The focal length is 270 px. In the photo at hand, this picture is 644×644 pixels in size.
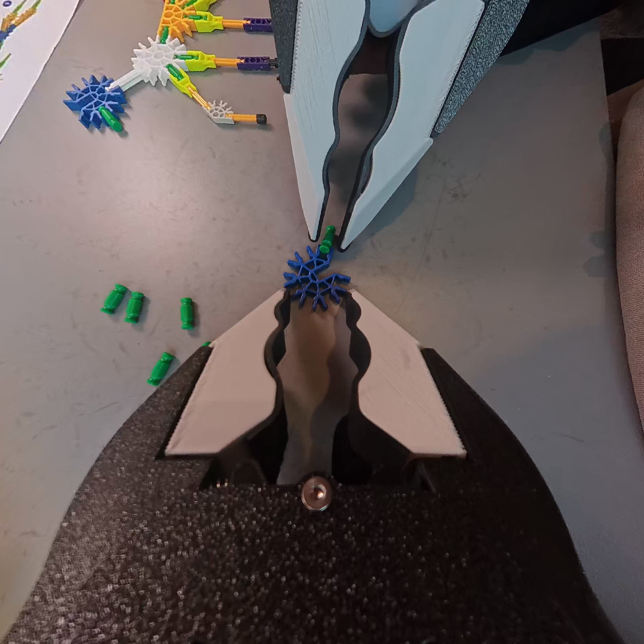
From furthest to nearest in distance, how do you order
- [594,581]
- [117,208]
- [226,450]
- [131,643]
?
[117,208], [594,581], [226,450], [131,643]

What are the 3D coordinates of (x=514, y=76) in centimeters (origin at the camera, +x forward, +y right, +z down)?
(18.9, 13.4, -17.1)

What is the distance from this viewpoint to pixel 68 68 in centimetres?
19.2

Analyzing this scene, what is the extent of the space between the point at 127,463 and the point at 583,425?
0.197 metres

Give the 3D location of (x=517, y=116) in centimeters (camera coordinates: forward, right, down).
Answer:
(18.2, 13.1, -13.8)

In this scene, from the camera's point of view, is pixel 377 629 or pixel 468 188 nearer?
pixel 377 629

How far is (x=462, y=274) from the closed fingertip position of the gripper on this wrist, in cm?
8.4

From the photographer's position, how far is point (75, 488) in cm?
13.5

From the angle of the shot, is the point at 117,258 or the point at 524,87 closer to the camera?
the point at 117,258

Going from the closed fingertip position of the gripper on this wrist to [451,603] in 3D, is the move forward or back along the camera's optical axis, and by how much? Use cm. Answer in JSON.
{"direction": "back", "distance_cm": 11.3}

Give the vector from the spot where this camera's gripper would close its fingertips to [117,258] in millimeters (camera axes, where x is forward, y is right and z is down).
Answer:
(9, -123, -24)

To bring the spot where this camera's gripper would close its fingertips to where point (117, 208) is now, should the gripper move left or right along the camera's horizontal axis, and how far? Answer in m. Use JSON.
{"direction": "left", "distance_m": 0.128}

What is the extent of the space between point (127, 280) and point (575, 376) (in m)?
0.257

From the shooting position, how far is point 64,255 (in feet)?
0.532

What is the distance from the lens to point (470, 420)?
71 millimetres

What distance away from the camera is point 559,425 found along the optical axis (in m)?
0.140

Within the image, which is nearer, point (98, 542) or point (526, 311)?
point (98, 542)

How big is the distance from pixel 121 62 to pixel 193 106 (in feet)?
0.221

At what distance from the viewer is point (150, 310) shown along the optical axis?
0.509 ft

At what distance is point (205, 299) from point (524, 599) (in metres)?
0.161

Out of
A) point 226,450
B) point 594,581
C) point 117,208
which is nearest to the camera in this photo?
point 226,450

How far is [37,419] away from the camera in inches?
5.60

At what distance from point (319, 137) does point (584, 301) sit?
17.0 cm

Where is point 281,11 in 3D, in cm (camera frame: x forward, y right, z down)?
(10.0, -1.5, -11.5)

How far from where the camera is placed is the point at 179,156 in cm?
17.7

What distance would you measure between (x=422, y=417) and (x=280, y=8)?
14.9 cm

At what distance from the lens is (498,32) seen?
0.099 m
